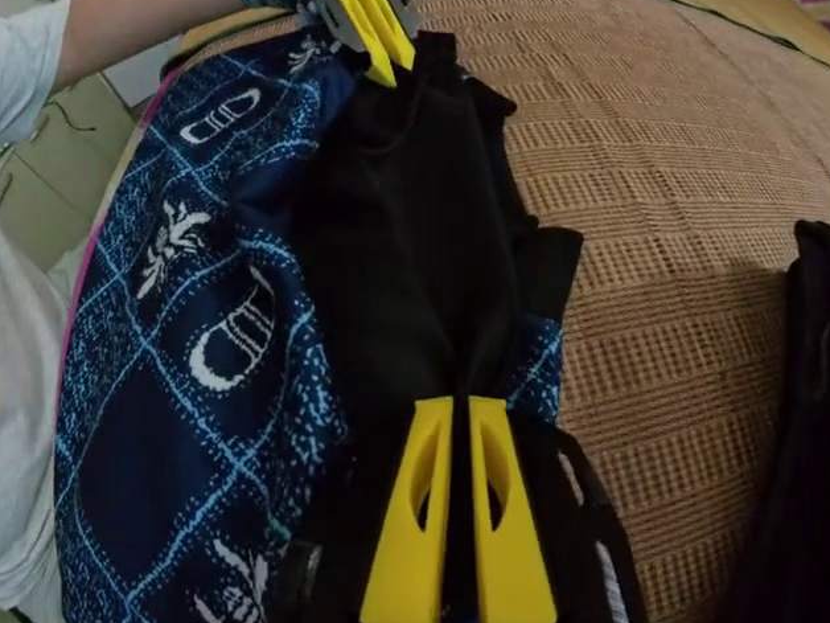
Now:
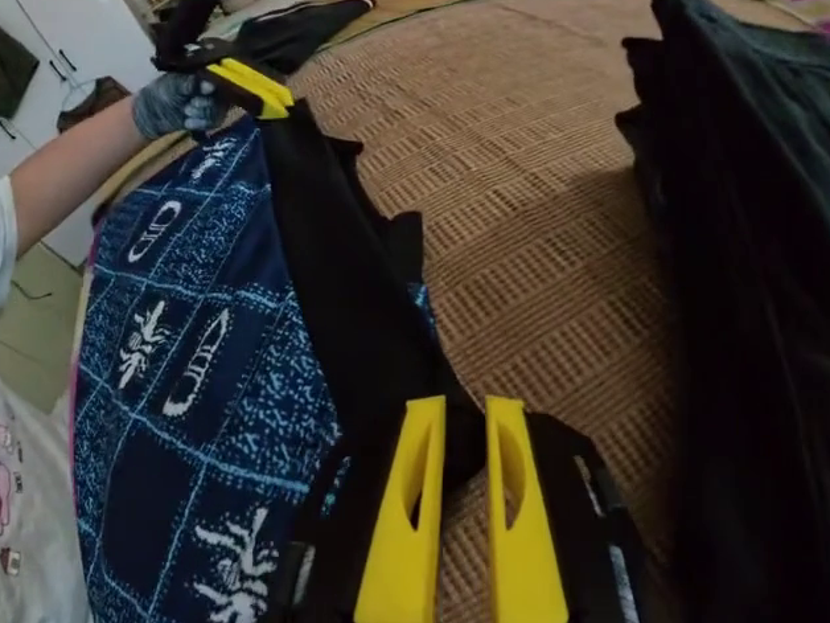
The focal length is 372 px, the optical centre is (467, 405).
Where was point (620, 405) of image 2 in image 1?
[702, 531]
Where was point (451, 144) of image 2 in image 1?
[617, 156]
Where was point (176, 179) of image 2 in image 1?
[267, 61]
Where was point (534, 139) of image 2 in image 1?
[703, 193]
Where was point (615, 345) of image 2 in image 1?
[719, 469]
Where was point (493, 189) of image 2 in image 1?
[655, 236]
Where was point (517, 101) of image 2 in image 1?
[692, 136]
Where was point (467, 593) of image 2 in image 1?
out of view
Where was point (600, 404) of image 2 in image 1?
[687, 524]
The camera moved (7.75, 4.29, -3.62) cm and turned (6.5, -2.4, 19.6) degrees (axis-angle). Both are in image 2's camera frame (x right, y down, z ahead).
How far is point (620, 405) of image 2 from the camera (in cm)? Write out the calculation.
Same point in image 1: (702, 531)
Lens distortion: too large to triangulate
Depth by eye ≈ 21.5 cm
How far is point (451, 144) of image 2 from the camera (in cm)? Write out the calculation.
Same point in image 1: (617, 156)
Lens distortion: too large to triangulate
Depth by eye ≈ 30.3 cm
